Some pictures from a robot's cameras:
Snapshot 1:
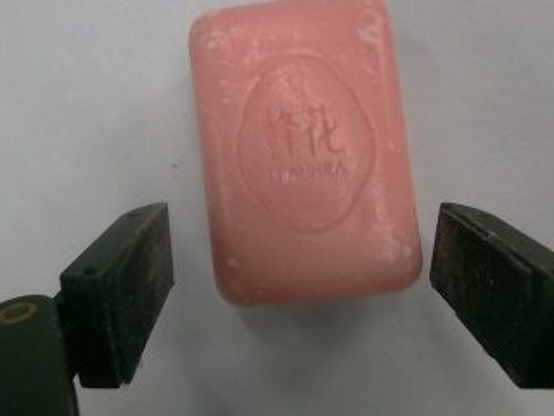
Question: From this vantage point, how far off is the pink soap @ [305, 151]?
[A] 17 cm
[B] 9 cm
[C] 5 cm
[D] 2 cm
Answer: B

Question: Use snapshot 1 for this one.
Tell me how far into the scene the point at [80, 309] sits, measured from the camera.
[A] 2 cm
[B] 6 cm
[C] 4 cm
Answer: B

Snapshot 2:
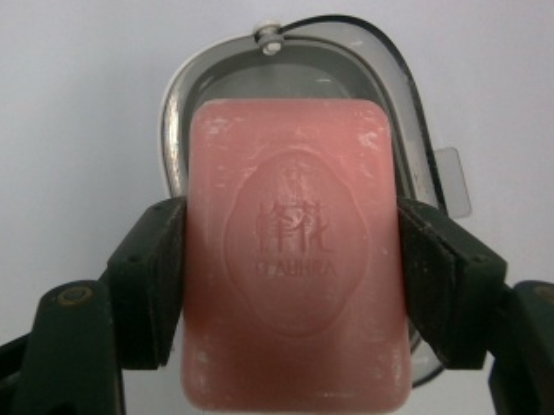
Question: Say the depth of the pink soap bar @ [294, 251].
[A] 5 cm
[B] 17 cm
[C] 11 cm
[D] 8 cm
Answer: D

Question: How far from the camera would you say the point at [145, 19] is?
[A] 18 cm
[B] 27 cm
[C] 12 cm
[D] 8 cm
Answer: A

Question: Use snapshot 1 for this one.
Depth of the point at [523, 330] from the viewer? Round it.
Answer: 7 cm

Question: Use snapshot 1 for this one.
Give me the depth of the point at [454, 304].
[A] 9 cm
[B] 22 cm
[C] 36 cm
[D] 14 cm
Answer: A

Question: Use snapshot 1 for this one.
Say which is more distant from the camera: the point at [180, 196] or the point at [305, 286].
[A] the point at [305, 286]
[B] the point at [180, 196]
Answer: B

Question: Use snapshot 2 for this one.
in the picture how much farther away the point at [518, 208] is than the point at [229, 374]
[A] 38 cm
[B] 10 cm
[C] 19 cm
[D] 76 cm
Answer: B

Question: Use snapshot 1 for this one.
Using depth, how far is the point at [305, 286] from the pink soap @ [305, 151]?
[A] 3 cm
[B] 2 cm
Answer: A

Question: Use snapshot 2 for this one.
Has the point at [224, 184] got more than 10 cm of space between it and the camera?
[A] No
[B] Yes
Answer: A

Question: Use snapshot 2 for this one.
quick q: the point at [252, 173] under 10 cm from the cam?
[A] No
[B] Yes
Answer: B

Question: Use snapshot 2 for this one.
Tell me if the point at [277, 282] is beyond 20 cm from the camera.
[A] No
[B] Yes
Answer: A

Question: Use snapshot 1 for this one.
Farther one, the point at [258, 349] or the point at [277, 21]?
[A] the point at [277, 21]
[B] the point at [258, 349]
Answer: B

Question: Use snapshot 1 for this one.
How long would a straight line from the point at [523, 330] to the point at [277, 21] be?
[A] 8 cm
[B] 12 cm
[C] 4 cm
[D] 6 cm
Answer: A

